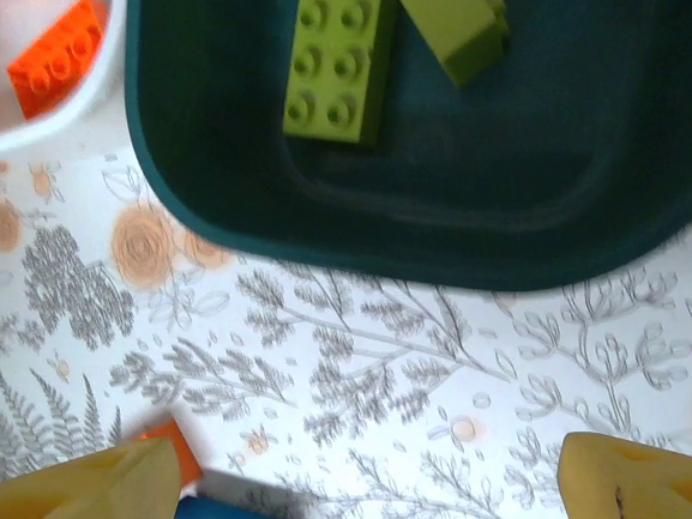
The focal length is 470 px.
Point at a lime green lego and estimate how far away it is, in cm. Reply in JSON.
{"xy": [344, 28], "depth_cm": 15.9}
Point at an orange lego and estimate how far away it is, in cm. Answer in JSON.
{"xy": [49, 70], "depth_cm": 22.4}
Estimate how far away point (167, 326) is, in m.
0.23
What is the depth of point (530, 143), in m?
0.16
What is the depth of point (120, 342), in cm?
24.2
